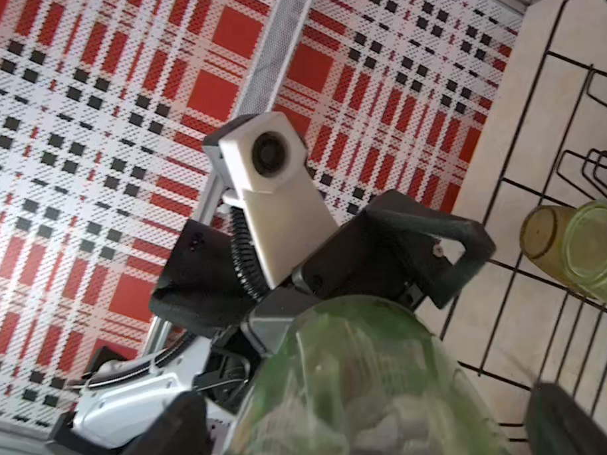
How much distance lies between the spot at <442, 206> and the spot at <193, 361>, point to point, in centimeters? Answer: 63.0 centimeters
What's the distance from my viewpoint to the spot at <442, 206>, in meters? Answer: 0.884 meters
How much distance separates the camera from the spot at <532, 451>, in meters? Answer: 0.074 meters
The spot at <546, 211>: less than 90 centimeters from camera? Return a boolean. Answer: true
